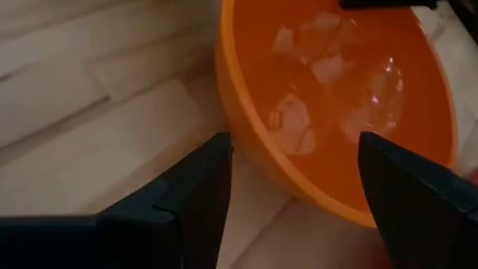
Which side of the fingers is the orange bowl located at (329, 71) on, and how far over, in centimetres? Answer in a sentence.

I need to move sideways to line up with the orange bowl located at (329, 71), and the move is 4.7 cm to the right.

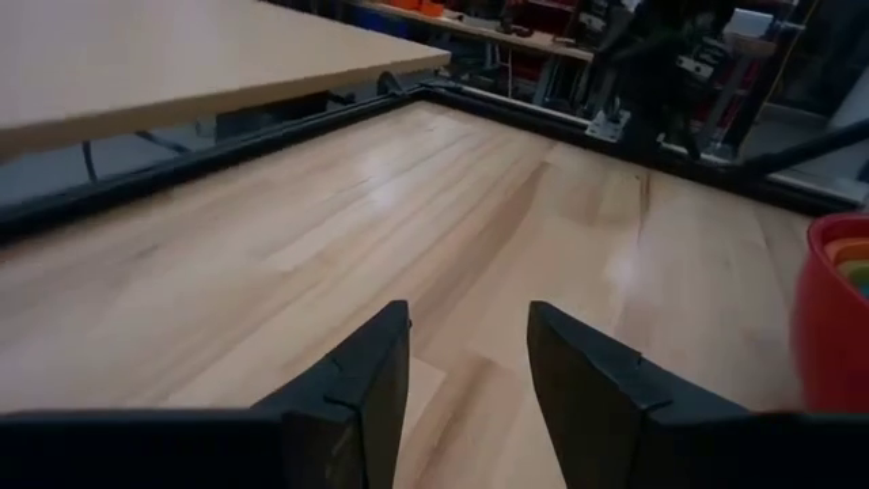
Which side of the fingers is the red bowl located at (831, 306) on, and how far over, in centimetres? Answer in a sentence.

I need to move sideways to line up with the red bowl located at (831, 306), and the move is 18.5 cm to the right.

